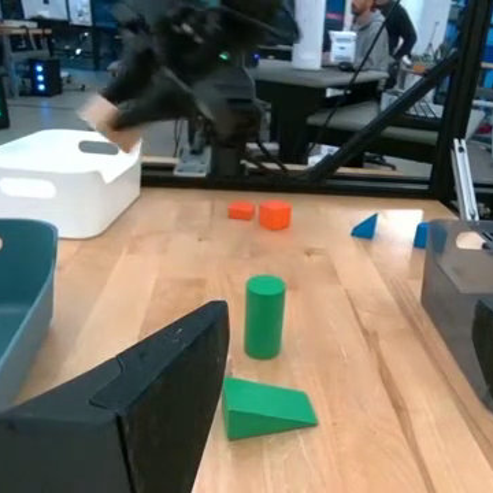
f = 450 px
In the camera picture, the vertical way to aim at the green wedge at pixel column 267, row 408 is down.
Measured from the fingertips, the green cylinder at pixel column 263, row 315 is 8.8 inches away.
The approach-axis offset between the TCP and the green wedge at pixel column 267, row 408 is 5.2 inches.
Seen from the wrist camera, the green wedge at pixel column 267, row 408 is offset from the fingertips by 1.4 inches to the left.
